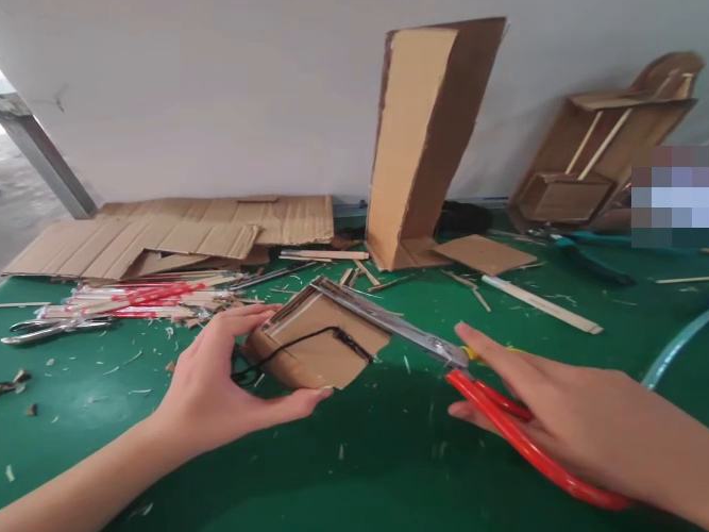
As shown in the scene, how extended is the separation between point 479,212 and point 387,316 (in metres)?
0.365

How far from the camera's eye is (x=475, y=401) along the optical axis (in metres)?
0.226

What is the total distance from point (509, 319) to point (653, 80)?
1.116ft

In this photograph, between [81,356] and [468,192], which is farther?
[468,192]

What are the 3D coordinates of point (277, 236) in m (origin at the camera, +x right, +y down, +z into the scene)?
(-0.108, -0.054, 0.452)

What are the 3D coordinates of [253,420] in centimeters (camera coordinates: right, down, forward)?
(-6.4, 13.0, 19.9)

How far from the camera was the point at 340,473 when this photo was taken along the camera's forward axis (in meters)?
0.230

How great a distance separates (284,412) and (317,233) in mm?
310

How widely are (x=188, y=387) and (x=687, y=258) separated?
0.576 meters

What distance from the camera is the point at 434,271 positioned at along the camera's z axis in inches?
17.95

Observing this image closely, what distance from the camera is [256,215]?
507 mm

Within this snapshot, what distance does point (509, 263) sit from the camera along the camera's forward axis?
454mm

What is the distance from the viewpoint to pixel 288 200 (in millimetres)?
564

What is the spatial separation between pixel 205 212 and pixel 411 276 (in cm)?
34.9

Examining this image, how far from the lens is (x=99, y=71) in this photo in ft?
1.852

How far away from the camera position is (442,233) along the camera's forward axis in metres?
0.541

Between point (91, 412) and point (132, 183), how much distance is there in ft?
1.768

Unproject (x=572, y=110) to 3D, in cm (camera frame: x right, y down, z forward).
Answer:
(24.5, -24.0, 47.0)

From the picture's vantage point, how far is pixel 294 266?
0.456 m
